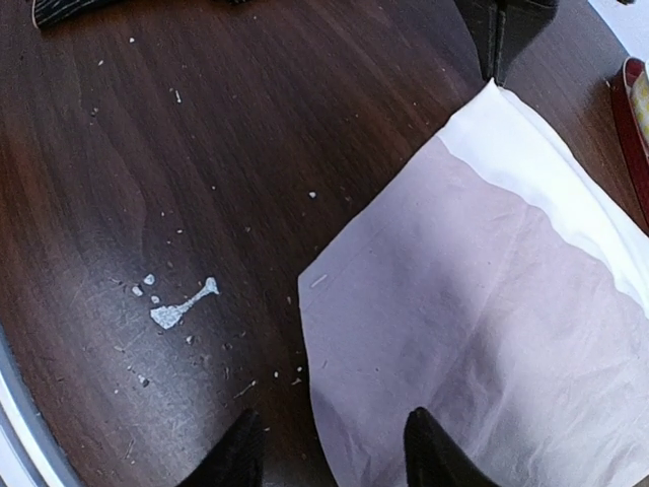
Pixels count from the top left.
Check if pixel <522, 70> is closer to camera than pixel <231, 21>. no
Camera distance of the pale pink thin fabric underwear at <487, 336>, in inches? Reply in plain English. Its depth is about 6.2 inches.
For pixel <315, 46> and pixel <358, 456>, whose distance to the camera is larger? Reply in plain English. pixel <315, 46>
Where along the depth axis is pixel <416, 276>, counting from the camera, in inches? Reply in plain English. 6.2 inches.
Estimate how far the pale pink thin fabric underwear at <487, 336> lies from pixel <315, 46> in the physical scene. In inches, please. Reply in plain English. Approximately 7.2 inches.
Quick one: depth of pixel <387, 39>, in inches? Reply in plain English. It's 7.4 inches away.
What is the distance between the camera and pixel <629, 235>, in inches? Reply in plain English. The camera is 8.1 inches from pixel <629, 235>.
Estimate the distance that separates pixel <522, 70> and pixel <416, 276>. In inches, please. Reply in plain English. Straight line: 7.5 inches.
